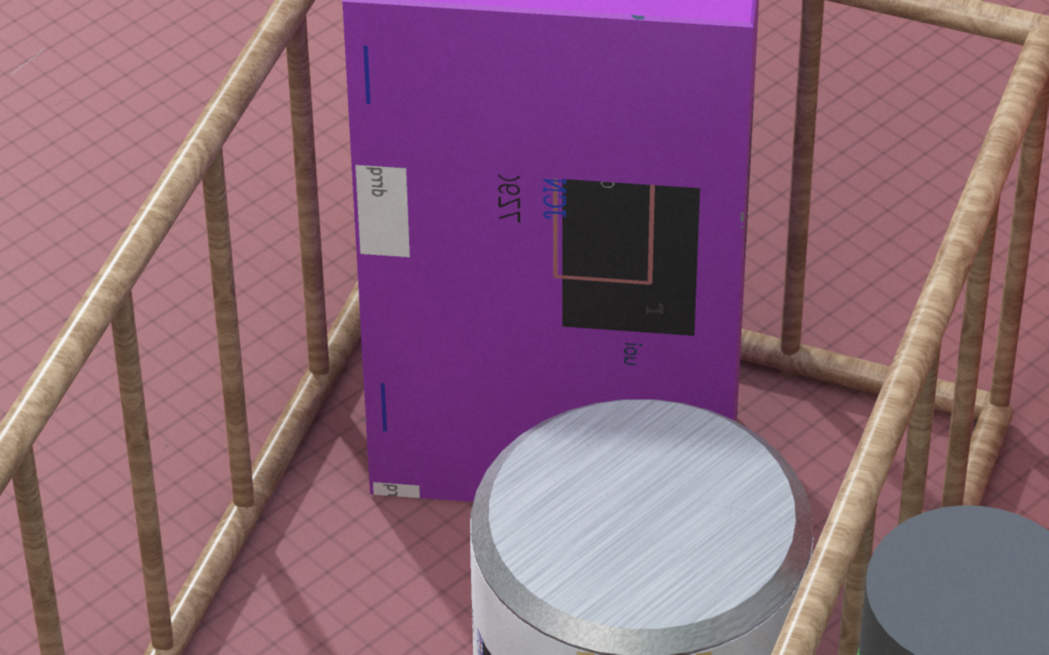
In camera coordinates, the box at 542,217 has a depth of 838 millimeters.
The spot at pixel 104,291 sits 771 millimeters from the camera.
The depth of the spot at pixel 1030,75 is 819 millimeters.
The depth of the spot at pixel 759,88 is 1025 millimeters.
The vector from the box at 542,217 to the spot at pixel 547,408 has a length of 65 millimeters.
